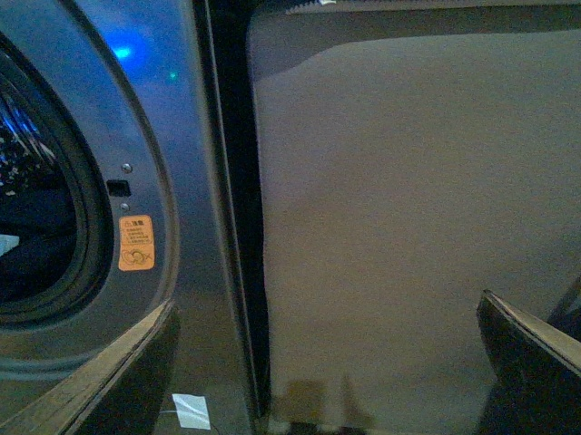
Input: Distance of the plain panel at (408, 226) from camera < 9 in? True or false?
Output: False.
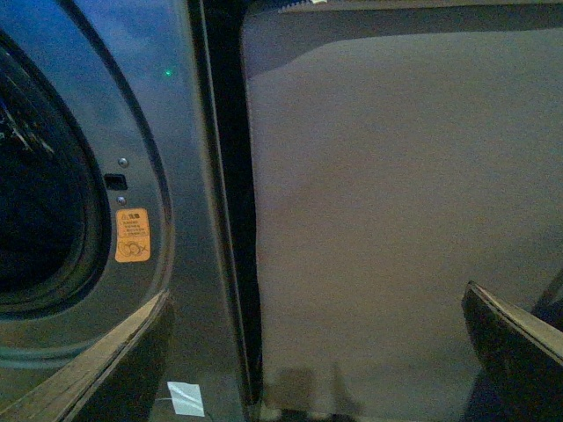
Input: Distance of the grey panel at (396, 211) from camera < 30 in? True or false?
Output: True.
